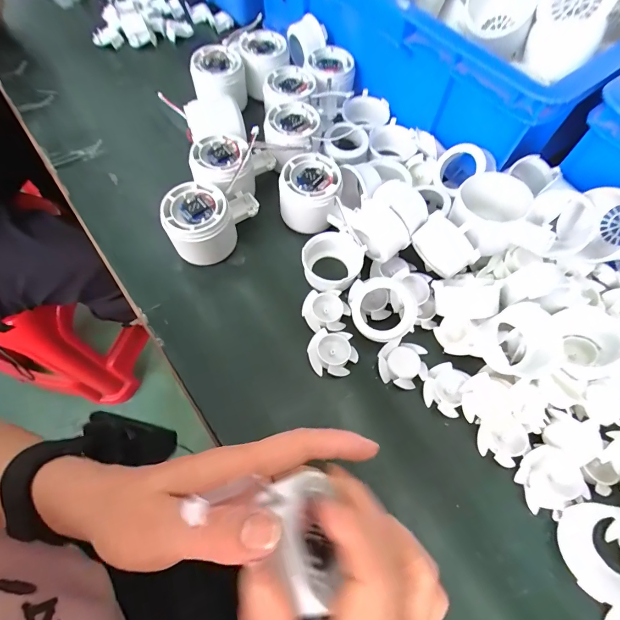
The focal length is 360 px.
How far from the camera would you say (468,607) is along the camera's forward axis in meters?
0.236

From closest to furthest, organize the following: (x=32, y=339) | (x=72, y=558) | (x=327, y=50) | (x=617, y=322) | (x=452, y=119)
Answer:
(x=72, y=558) < (x=617, y=322) < (x=452, y=119) < (x=327, y=50) < (x=32, y=339)

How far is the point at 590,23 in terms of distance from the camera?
30.6 cm

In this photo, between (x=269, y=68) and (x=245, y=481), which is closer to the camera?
(x=245, y=481)

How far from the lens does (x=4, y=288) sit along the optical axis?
52.6 cm

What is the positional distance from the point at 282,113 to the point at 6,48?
40.8cm

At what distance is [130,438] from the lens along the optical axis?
0.823ft

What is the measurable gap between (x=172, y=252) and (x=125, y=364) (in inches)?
26.30

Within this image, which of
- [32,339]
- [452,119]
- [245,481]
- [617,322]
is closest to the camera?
[245,481]

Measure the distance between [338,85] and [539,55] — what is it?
0.197m

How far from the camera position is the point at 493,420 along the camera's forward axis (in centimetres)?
27.1

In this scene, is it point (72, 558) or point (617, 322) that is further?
point (617, 322)

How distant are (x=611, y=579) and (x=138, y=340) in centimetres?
90.3

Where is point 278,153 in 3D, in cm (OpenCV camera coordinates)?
(-3.1, -15.7, 35.6)

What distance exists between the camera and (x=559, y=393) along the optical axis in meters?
0.265

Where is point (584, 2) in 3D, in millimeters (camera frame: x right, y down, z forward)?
(230, -258, 299)

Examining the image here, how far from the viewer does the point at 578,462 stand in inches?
10.21

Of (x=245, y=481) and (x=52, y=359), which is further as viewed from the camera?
(x=52, y=359)

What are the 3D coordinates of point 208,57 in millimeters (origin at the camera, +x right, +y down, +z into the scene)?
(-112, -281, 395)

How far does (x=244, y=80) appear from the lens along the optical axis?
406mm

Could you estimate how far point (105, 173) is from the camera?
0.380 m

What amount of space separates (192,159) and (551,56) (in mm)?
348
